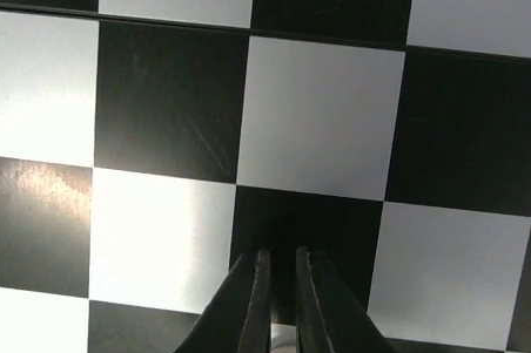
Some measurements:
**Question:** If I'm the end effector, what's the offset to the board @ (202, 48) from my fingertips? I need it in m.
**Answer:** It needs 0.017 metres to the left, 0.043 metres up and 0.019 metres forward.

